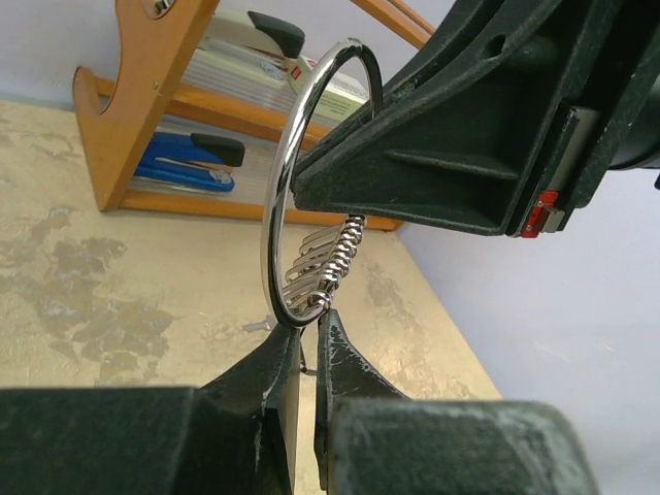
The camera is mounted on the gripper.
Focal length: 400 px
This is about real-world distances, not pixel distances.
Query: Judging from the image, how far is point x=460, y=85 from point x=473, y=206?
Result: Approximately 5.0 cm
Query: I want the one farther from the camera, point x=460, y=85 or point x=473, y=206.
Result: Point x=473, y=206
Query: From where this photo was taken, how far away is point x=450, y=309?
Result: Approximately 74.1 cm
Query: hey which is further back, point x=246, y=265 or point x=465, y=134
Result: Point x=246, y=265
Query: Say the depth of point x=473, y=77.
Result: Approximately 12.6 cm
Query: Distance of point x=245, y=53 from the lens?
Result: Approximately 41.3 cm
